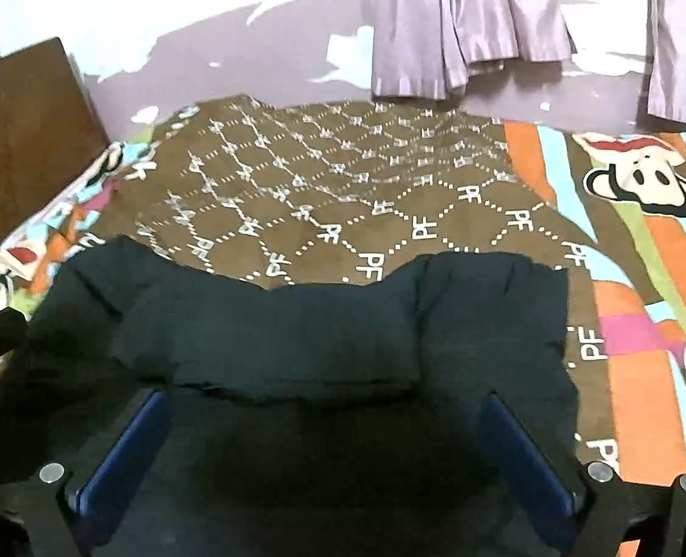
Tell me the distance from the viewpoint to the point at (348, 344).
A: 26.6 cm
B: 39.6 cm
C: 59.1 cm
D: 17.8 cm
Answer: A
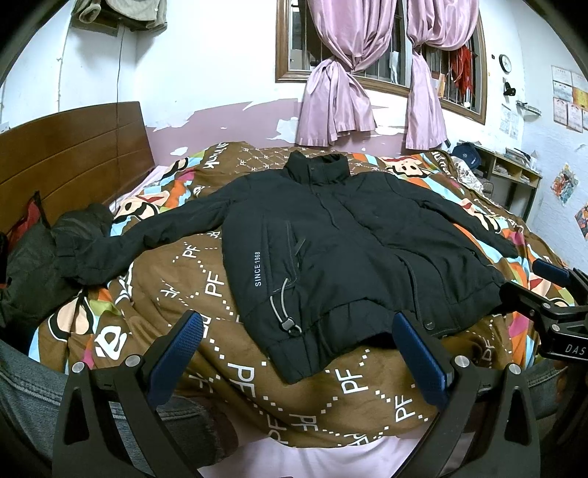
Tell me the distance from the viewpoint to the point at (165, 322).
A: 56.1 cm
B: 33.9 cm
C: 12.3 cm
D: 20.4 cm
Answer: D
